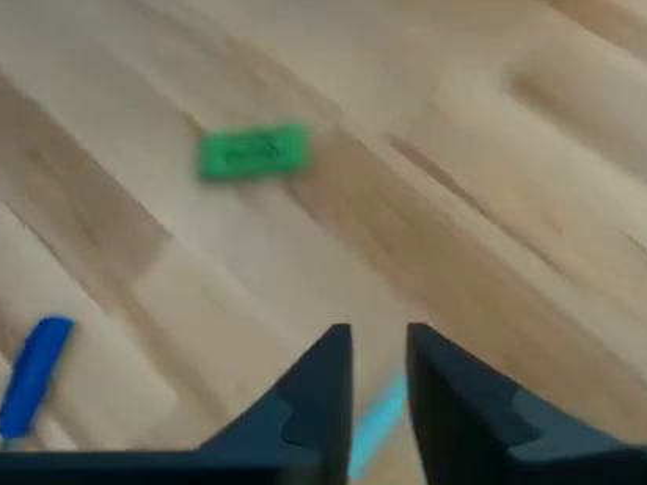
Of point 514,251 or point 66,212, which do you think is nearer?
point 514,251

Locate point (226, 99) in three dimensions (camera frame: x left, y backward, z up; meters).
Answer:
(0.044, -0.235, 0.065)

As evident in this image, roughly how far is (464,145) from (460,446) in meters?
0.159

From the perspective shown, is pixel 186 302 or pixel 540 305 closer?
pixel 540 305

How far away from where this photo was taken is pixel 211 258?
0.706ft

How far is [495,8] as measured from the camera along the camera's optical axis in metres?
0.223

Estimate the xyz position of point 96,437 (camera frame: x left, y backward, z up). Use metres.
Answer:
(0.091, -0.204, -0.079)

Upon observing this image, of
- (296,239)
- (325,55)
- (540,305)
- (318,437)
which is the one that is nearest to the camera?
(318,437)

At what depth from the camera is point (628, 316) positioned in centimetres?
17.9

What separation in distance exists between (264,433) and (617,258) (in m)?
0.172

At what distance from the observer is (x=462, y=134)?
210 mm

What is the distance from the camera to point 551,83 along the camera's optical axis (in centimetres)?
20.9

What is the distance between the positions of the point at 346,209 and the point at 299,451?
16.0 cm

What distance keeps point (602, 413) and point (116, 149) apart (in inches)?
8.99

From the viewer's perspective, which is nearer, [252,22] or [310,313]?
[310,313]

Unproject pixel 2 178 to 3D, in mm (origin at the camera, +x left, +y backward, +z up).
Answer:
(154, -246, 31)

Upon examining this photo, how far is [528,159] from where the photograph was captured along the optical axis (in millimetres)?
202

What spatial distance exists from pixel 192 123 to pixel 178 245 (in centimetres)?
5.8

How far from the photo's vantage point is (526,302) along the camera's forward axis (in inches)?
7.38

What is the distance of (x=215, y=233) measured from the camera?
0.715 ft

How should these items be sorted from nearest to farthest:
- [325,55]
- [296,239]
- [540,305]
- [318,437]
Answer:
[318,437] < [540,305] < [296,239] < [325,55]

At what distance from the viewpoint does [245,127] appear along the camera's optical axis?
0.229 meters

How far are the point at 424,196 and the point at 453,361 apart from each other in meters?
0.129
